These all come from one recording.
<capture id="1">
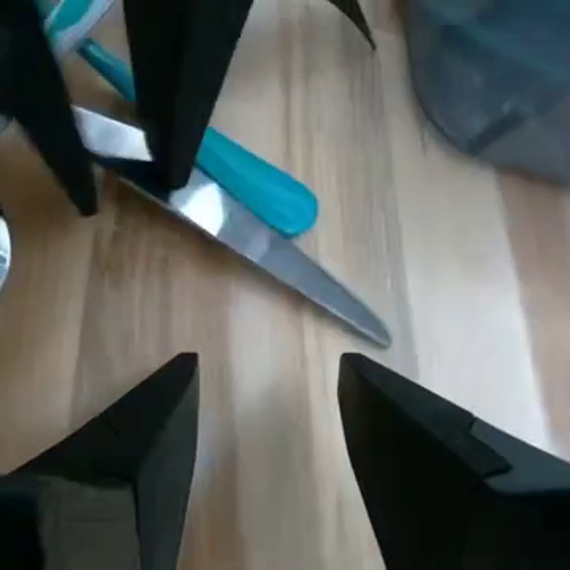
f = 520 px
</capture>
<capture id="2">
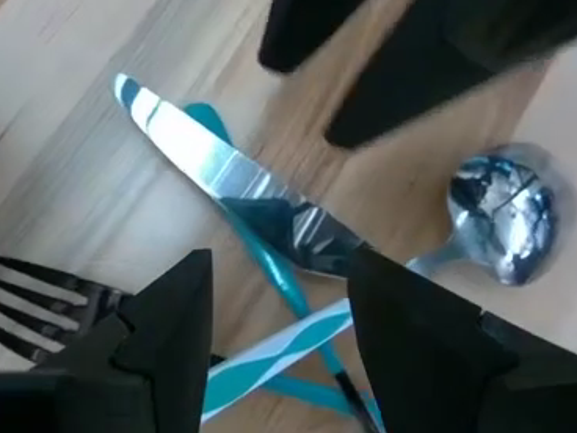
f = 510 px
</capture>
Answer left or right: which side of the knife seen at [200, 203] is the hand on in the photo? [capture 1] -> right
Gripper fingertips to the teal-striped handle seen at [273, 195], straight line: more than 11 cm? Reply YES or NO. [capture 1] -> NO
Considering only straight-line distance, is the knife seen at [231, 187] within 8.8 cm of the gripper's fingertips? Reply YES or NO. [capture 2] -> YES
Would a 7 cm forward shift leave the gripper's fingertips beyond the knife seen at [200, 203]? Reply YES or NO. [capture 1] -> YES
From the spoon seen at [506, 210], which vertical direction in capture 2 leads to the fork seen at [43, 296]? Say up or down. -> down
